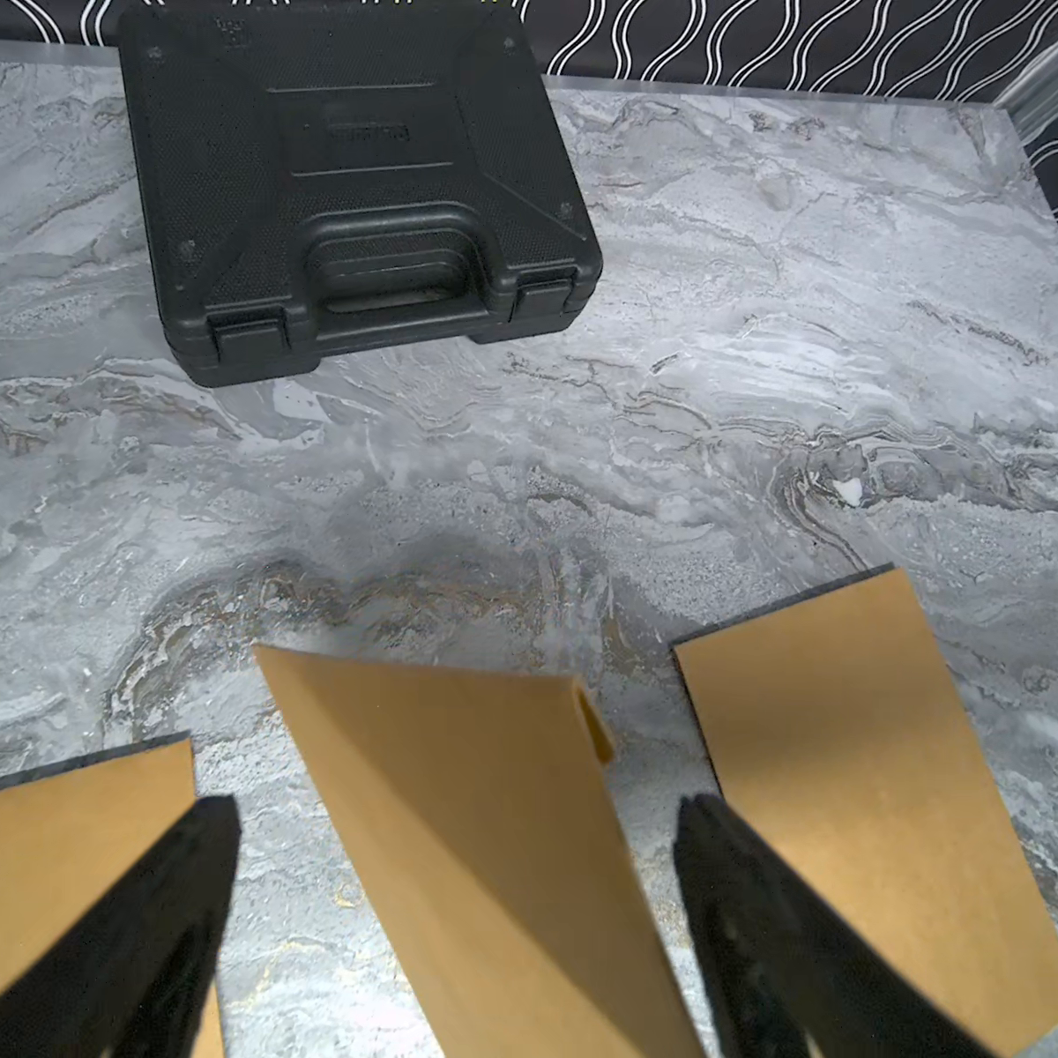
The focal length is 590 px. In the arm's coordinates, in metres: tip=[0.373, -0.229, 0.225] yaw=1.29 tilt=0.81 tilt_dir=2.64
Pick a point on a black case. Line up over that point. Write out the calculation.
Black case: at (361, 196)
Going straight down, the gripper lands at: (369, 752)
Offset right in the picture ≈ -0.020 m
Offset up in the picture ≈ 0.248 m
Picture right, in the arm's axes = (cos(yaw), sin(yaw)) = (cos(1.29), sin(1.29)) = (0.277, 0.961)
Picture up, in the arm's axes = (-sin(yaw), cos(yaw)) = (-0.961, 0.277)
Move = offset right × picture right + offset up × picture up = -0.020 × (0.277, 0.961) + 0.248 × (-0.961, 0.277) = (-0.244, 0.049) m
Target = tip + move = (0.373, -0.229) + (-0.244, 0.049) = (0.129, -0.180) m
Length of the move = √((-0.244)² + 0.049²) = 0.249 m
Lined up already (within 0.02 m)? 0.249 ≥ 0.02, so no
